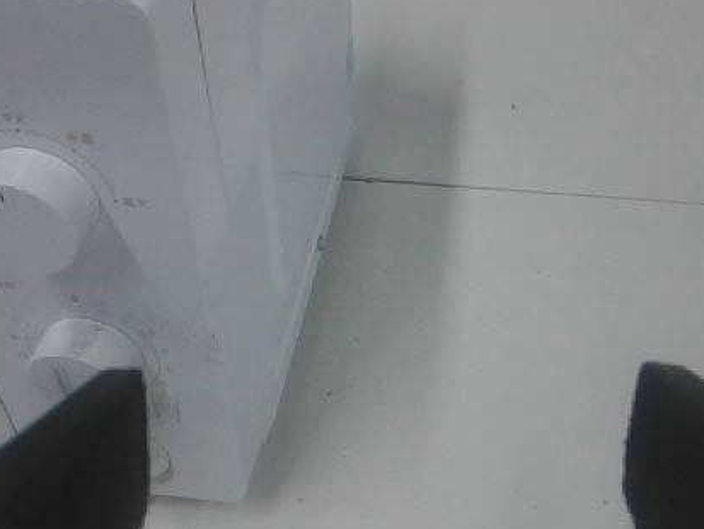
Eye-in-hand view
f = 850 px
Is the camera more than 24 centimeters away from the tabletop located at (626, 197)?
yes

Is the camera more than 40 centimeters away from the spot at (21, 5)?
no

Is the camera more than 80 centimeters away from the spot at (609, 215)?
no

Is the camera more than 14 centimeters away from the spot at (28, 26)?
yes

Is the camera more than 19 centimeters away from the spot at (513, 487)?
yes

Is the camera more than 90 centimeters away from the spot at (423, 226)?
no

